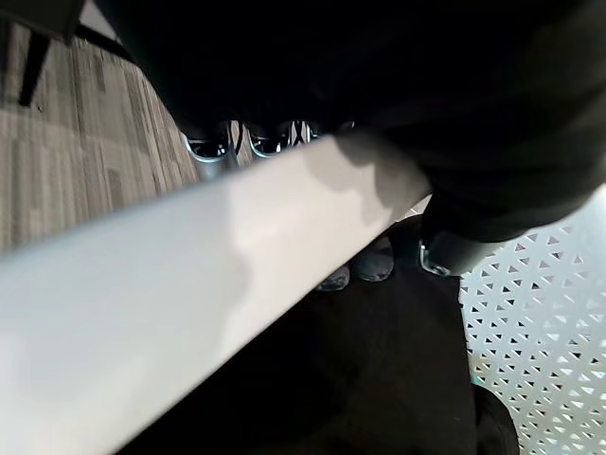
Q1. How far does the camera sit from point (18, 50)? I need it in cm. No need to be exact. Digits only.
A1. 77

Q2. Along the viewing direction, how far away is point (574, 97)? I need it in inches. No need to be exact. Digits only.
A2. 2

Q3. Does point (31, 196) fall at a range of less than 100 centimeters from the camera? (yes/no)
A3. yes

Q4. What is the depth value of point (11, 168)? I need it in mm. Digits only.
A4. 649

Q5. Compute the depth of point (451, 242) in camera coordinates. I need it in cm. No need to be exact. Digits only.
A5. 9

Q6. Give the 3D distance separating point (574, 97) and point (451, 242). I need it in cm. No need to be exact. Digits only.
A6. 5

